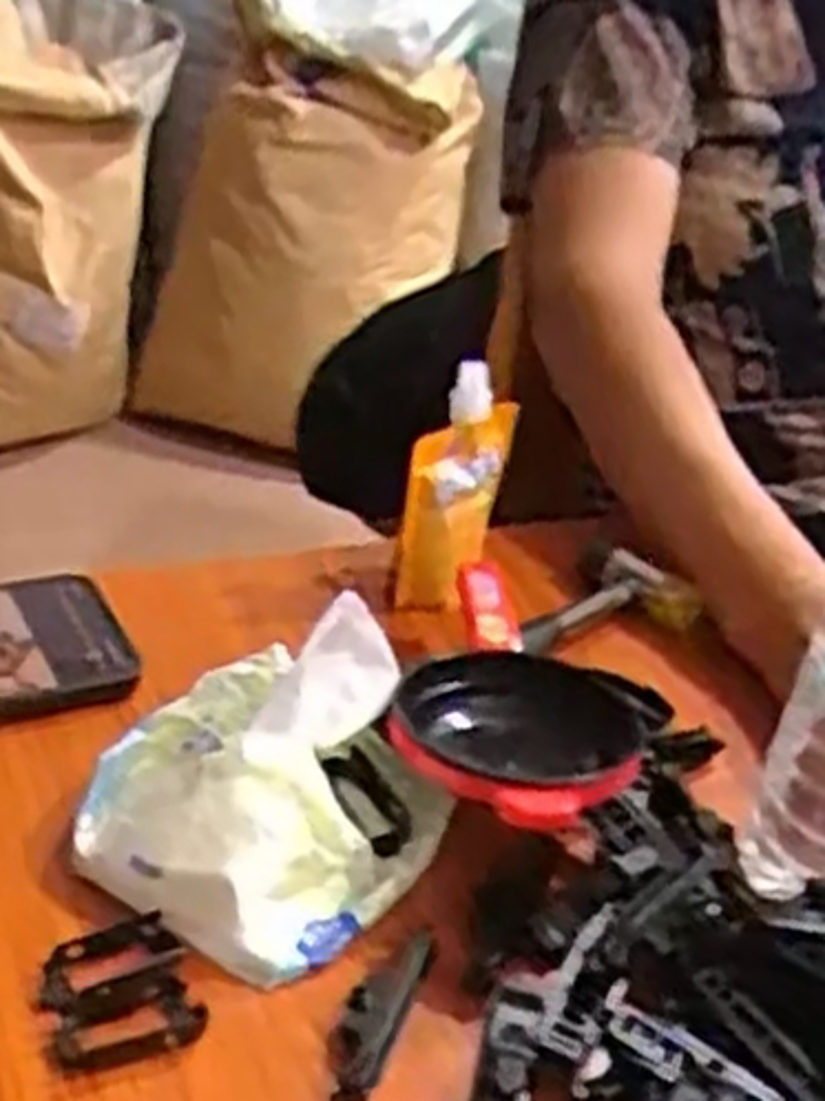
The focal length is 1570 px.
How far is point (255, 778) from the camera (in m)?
0.527
